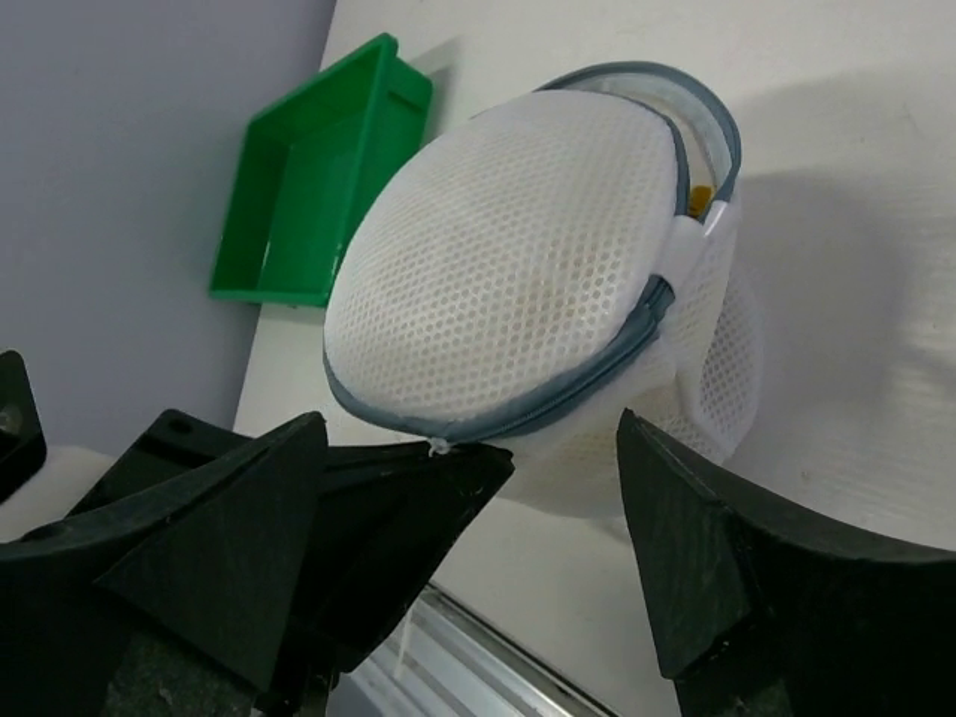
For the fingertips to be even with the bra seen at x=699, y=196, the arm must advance 7.8 cm.
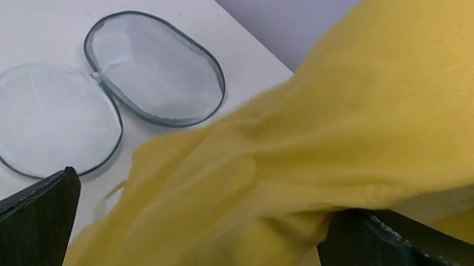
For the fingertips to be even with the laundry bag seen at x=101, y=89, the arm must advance 31.1 cm.
